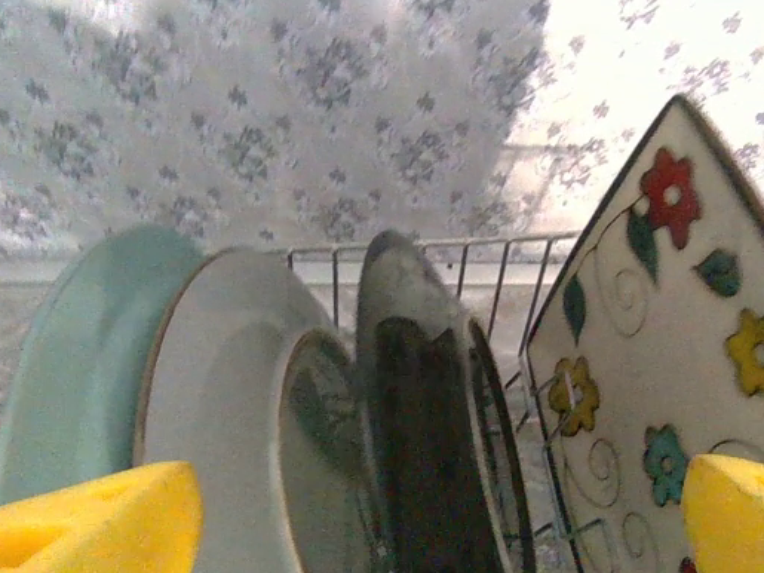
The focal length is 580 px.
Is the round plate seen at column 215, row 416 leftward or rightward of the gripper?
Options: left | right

left

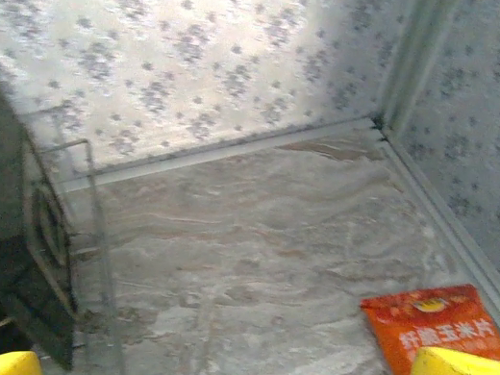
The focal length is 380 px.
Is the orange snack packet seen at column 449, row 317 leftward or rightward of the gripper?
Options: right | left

right

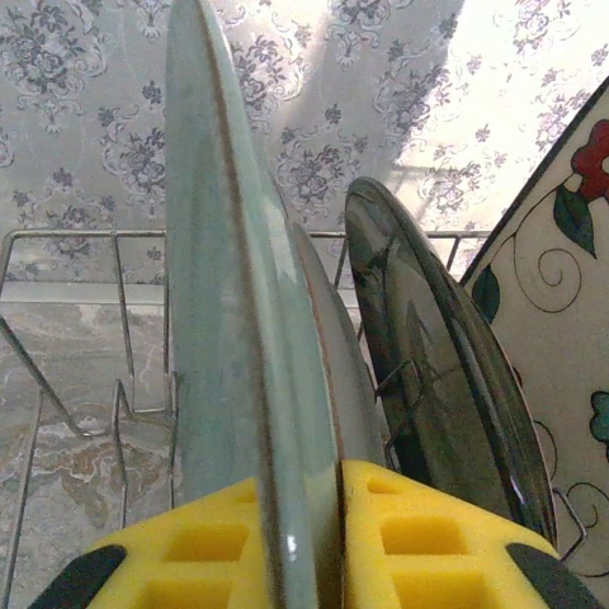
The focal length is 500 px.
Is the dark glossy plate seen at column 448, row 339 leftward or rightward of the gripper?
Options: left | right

right

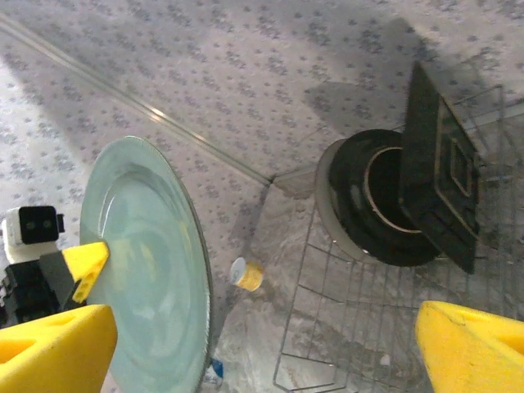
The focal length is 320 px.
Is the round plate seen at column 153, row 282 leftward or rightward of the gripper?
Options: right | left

left

